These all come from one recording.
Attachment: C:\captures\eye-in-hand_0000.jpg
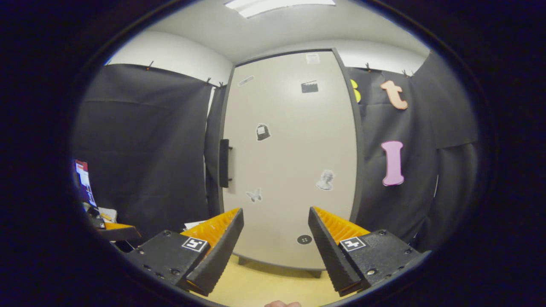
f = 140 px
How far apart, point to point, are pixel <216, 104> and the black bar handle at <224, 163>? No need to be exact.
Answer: about 105 centimetres
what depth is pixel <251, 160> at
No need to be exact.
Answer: about 36 centimetres
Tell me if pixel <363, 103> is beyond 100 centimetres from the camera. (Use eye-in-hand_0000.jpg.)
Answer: no
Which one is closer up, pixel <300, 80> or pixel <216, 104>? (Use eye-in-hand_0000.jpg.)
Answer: pixel <300, 80>
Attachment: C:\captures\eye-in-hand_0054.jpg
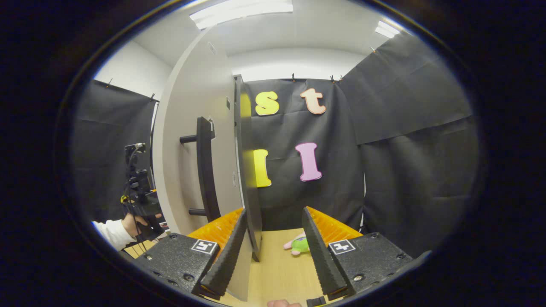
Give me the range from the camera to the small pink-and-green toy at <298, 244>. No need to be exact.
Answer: about 55 centimetres
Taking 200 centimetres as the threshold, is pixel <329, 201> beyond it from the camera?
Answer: no
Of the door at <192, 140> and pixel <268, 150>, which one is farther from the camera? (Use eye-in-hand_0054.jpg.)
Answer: pixel <268, 150>
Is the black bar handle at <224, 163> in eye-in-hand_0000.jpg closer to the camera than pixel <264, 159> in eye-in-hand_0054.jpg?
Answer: yes
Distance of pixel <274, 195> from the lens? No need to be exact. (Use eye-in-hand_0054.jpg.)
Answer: about 93 centimetres
